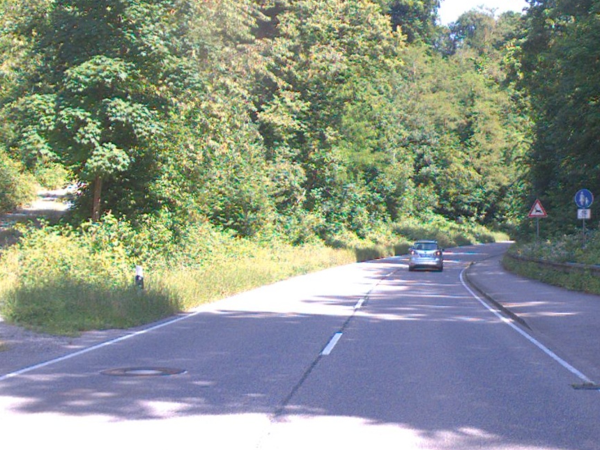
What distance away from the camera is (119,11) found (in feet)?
90.7

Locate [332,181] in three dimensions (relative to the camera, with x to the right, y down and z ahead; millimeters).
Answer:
(2178, -2834, 76890)

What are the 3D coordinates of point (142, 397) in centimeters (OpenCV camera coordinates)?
(-160, 169, 1176)

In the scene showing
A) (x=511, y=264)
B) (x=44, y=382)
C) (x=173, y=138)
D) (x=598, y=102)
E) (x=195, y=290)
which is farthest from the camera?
(x=511, y=264)

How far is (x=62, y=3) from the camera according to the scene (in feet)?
104

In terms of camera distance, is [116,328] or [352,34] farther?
[352,34]

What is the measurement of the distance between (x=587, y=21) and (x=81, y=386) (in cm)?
3451

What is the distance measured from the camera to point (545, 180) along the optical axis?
77549mm

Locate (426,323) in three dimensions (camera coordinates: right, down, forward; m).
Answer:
(2.63, 1.95, 23.30)

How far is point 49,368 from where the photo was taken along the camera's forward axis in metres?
14.3

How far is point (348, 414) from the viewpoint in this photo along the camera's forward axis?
10.6m

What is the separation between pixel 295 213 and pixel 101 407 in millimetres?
58766

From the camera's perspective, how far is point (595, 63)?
42900mm

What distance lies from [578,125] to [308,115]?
75.2 feet

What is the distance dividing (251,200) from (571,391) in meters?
42.9

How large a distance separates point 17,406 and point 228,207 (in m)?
44.3

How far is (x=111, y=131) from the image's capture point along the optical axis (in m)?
28.3

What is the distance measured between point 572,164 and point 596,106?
1401 centimetres

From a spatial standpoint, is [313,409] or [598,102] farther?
[598,102]

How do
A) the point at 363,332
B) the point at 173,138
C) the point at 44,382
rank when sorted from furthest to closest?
the point at 173,138
the point at 363,332
the point at 44,382

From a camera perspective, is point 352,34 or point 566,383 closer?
point 566,383

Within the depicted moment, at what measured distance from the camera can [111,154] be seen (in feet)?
91.2

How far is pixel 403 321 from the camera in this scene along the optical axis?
2374 centimetres
